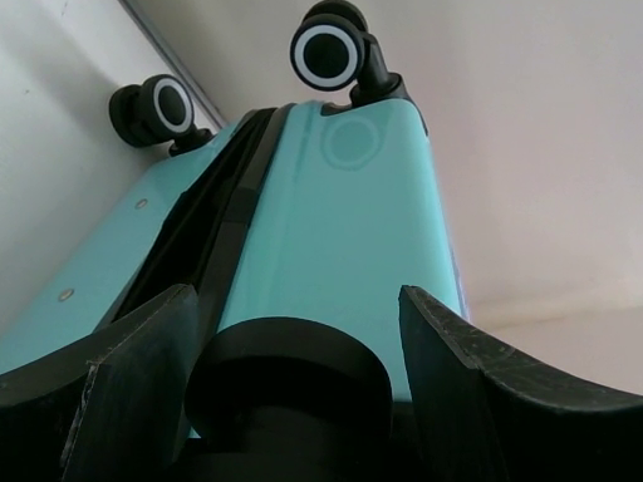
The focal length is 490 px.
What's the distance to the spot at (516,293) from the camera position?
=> I'd estimate 92.6 centimetres.
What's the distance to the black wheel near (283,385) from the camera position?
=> I'd estimate 11.9 centimetres.
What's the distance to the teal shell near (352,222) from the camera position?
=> I'd estimate 25.6 centimetres.
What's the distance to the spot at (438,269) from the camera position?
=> I'd estimate 21.8 centimetres.
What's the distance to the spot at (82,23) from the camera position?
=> I'd estimate 40.3 centimetres.
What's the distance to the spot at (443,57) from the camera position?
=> I'd estimate 52.5 centimetres.
